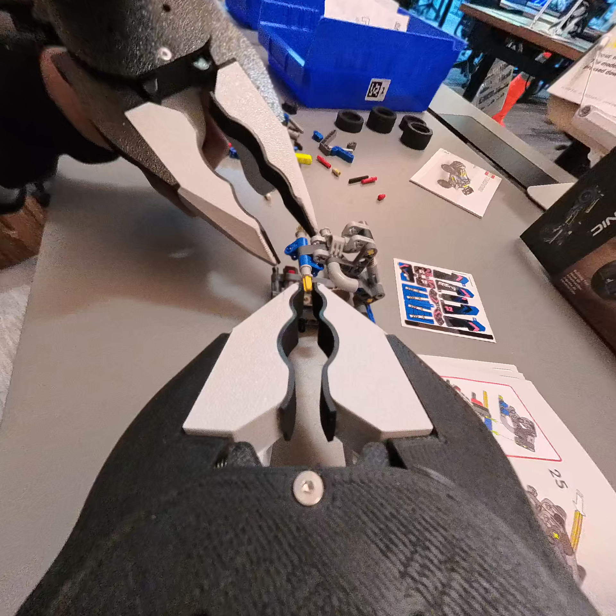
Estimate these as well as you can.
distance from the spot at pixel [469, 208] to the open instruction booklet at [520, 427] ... 276 millimeters.
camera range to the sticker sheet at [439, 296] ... 240 millimeters.
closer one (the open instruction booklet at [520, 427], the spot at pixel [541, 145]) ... The open instruction booklet at [520, 427].
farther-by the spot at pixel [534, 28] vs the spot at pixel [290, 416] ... 1252 millimeters.
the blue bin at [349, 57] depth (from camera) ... 380 millimeters.
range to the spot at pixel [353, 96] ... 433 millimeters.
